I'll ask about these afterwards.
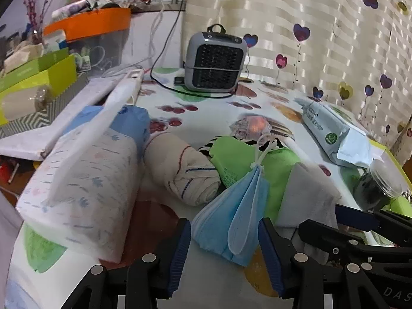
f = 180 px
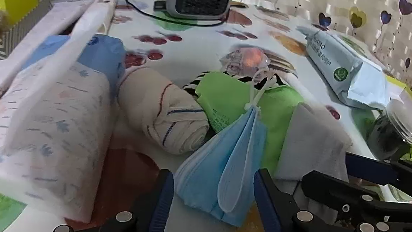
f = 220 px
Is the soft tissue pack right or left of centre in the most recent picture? Left.
